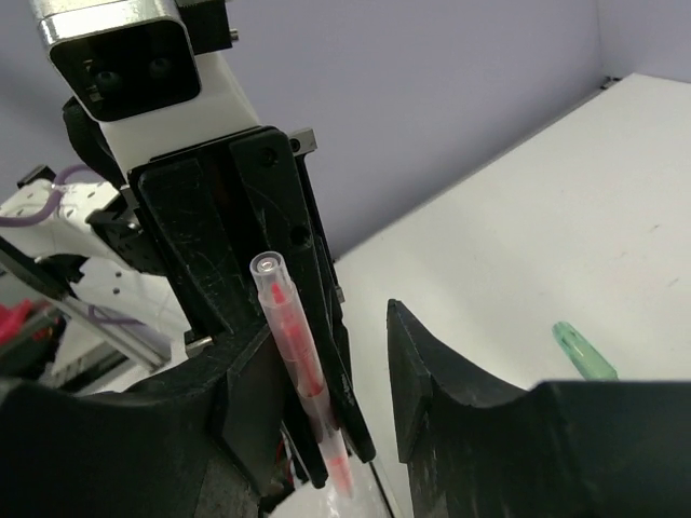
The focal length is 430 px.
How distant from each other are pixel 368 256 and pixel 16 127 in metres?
0.523

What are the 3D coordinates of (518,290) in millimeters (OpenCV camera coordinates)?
(210, 45, 541)

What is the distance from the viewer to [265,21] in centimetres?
57.9

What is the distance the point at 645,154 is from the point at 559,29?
293 millimetres

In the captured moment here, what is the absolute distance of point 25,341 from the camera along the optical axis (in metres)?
1.124

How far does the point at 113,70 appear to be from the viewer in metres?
0.141

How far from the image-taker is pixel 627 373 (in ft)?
1.361

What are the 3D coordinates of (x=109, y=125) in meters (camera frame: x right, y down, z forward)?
(-0.091, -0.048, 0.155)

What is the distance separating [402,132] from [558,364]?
0.457 metres

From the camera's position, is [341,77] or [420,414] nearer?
[420,414]

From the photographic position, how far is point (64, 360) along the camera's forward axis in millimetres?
957

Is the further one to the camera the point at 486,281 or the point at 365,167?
the point at 365,167

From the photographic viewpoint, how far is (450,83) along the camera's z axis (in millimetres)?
720

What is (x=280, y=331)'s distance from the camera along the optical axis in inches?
4.59

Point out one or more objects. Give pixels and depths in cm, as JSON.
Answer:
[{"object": "mint-green capsule", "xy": [583, 352], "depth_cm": 44.0}]

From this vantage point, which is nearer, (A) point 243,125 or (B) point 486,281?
(A) point 243,125

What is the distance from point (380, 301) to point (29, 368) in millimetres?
1071

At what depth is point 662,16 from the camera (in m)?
0.643
